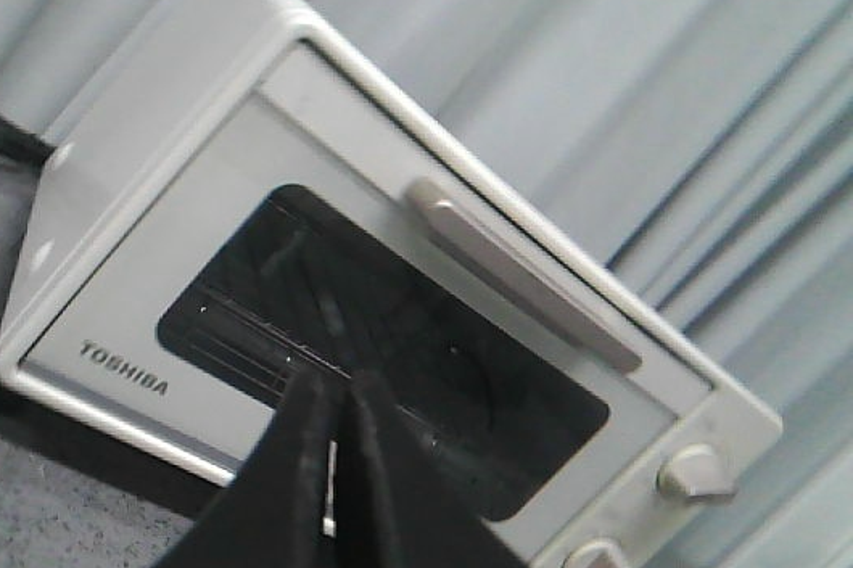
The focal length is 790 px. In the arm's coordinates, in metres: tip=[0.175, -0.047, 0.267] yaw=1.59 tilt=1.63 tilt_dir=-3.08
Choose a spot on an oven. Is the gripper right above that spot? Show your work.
Oven: pixel (147, 269)
Going straight down, the gripper lands: below the image
Gap right in the image ≈ -0.030 m
Gap up in the image ≈ 0.188 m
Image right, in the arm's axes = (cos(yaw), sin(yaw)) = (cos(1.59), sin(1.59)) = (-0.019, 1.000)
Image up, in the arm's axes = (-sin(yaw), cos(yaw)) = (-1.000, -0.019)
Move = gap right · image right + gap up · image up = -0.030 · (-0.019, 1.000) + 0.188 · (-1.000, -0.019) = (-0.187, -0.034) m
New position = tip + move = (0.175, -0.047) + (-0.187, -0.034) = (-0.012, -0.081) m
Distance to move = √((-0.187)² + (-0.034)²) = 0.190 m
Lined up (within 0.02 m)? 0.190 ≥ 0.02, so no
